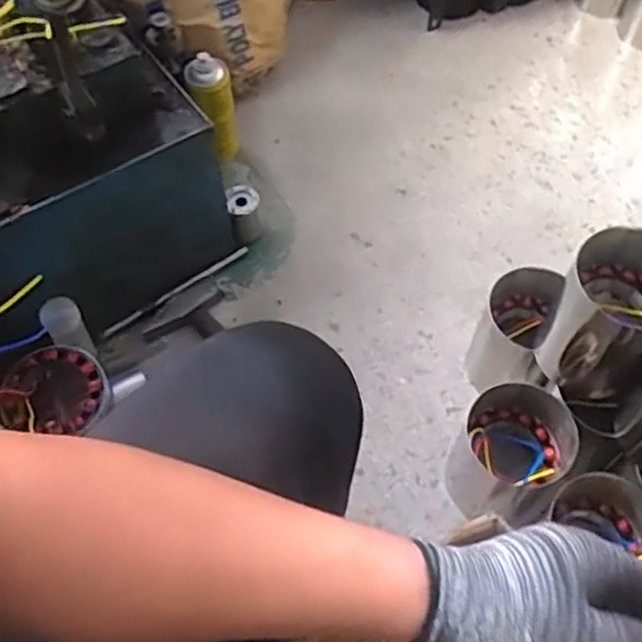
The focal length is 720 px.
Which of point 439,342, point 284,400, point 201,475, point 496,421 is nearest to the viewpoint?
point 201,475

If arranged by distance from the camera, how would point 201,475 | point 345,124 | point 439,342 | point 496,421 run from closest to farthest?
point 201,475 < point 496,421 < point 439,342 < point 345,124

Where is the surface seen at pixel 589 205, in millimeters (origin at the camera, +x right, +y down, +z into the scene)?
(431, -185, 1133)

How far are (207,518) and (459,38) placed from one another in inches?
45.82

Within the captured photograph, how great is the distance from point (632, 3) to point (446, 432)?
0.90m

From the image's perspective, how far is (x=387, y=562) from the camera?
0.39 meters

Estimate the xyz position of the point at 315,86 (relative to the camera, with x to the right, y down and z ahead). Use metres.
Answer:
(-0.008, -0.406, 1.245)

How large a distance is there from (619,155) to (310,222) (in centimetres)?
53.7

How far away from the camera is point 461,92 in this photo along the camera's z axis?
125.4cm

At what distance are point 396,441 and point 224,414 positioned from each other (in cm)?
47.7

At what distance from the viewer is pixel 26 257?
2.801ft

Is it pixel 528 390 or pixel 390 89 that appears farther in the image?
pixel 390 89

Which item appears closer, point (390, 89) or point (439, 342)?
point (439, 342)

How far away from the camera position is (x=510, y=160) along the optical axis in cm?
116.2

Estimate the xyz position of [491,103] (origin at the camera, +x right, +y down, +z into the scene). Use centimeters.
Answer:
(29.9, -38.0, 124.3)

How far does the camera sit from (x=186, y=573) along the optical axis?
0.37 m

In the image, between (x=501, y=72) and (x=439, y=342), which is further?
(x=501, y=72)

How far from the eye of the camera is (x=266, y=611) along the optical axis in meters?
0.38

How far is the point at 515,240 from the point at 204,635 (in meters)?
0.84

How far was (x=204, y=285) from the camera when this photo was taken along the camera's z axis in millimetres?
1029

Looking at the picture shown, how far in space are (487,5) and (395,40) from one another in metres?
0.19

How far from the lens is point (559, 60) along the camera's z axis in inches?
51.03

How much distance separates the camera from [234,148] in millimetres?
1145
